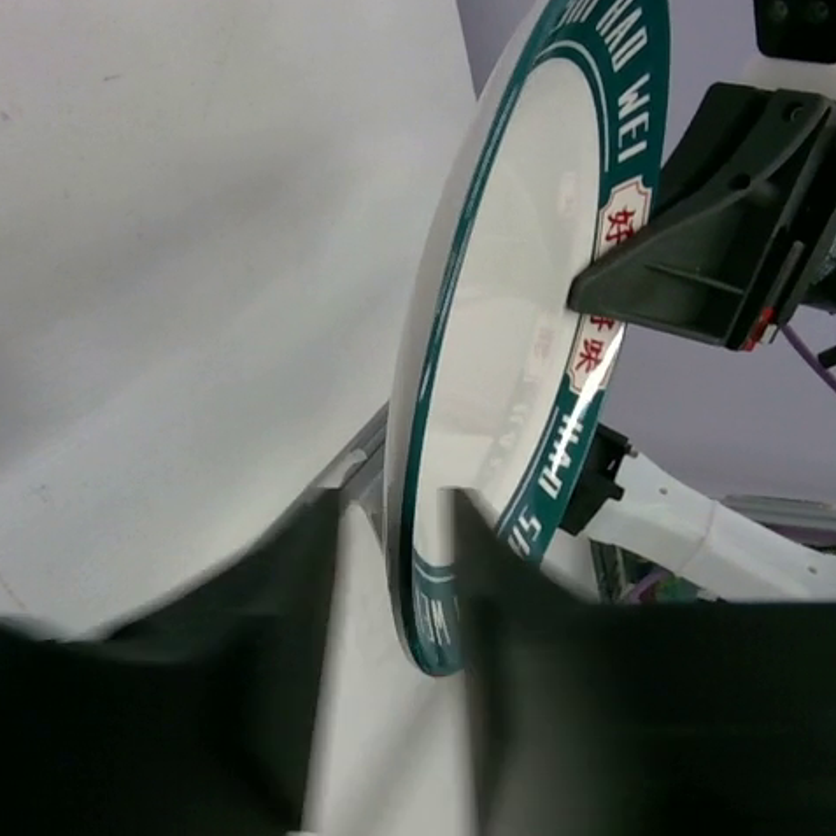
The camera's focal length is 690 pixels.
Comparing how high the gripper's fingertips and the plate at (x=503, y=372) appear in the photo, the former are lower.
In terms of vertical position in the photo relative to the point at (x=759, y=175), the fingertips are further down.
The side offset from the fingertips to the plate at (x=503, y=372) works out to 1.4 in to the right.
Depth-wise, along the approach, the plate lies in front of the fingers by 3.2 in.
